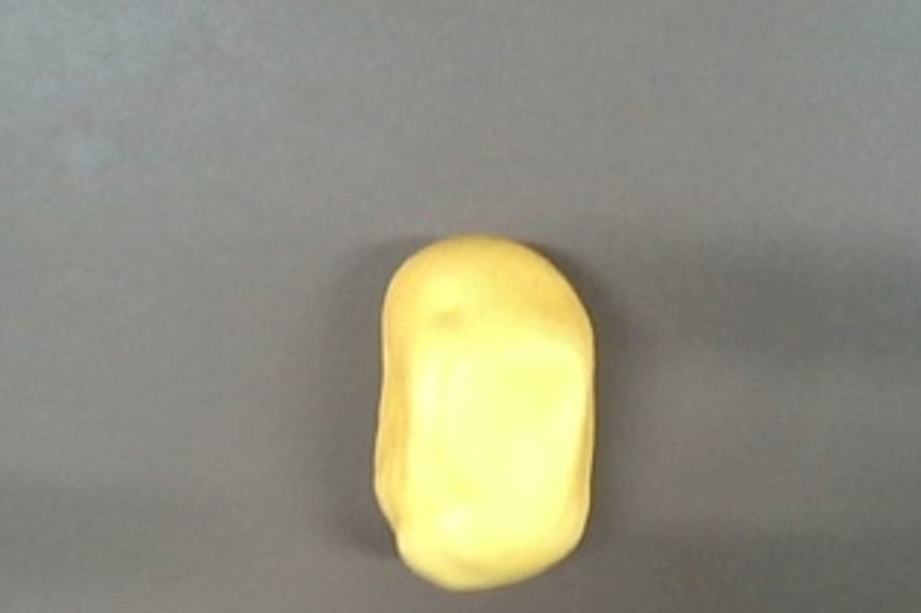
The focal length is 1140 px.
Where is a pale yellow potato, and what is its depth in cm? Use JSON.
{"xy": [491, 356], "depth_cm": 26.7}
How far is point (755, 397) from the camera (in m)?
0.316
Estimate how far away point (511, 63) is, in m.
0.299
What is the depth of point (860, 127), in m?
0.300
